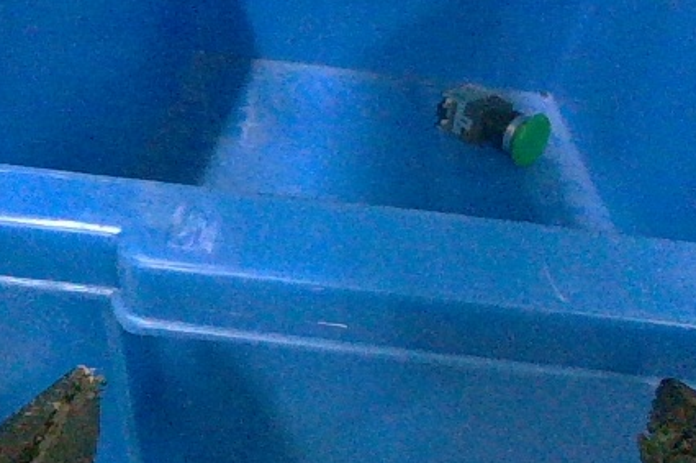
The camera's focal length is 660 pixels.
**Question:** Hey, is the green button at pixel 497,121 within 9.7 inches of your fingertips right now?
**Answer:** No

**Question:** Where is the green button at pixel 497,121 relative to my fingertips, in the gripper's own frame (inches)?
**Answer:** Right by 4.6 inches, then down by 3.5 inches, then forward by 14.8 inches

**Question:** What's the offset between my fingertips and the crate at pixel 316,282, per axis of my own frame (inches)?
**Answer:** Left by 0.3 inches, then up by 0.6 inches, then forward by 0.3 inches

